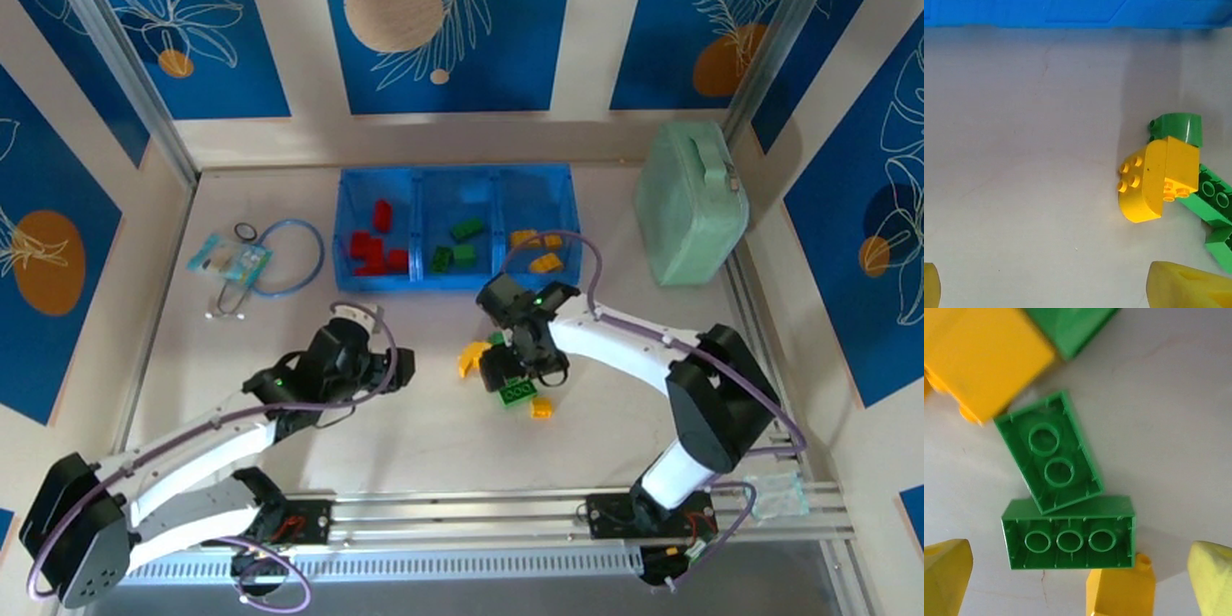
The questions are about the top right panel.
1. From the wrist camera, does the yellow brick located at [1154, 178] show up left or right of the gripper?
right
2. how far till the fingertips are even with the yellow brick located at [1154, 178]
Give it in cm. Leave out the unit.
12.4
